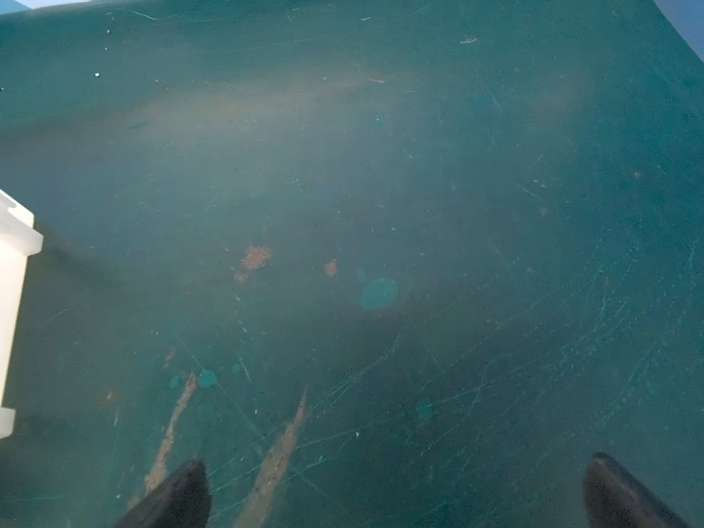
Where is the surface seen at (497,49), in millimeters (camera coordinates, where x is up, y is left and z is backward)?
(143, -105, -264)

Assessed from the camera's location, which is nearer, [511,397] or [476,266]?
[511,397]

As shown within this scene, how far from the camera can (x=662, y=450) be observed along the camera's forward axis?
14.0 centimetres

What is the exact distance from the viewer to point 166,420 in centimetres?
17.2

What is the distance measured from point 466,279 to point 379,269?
0.04 meters

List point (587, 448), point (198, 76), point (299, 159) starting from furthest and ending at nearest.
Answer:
point (198, 76), point (299, 159), point (587, 448)

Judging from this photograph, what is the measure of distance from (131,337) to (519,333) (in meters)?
0.18

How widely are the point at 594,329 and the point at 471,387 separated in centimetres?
6.3

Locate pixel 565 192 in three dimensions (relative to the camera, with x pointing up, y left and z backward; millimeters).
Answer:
(37, -119, -202)

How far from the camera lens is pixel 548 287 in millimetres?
177

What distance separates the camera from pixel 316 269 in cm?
19.8

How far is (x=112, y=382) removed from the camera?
183 mm

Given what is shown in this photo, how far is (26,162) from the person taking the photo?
259 millimetres

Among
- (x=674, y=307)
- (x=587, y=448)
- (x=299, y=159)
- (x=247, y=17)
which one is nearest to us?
(x=587, y=448)

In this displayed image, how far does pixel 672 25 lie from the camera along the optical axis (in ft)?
0.85

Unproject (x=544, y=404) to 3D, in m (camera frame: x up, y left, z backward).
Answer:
(-0.055, -0.082, -0.154)

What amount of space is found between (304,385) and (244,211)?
10.0 centimetres

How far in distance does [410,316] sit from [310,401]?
0.188 feet

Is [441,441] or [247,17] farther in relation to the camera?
[247,17]

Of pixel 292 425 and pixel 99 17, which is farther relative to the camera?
pixel 99 17

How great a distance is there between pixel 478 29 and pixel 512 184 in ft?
0.46

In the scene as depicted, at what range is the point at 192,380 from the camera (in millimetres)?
179

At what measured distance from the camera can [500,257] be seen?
188 mm
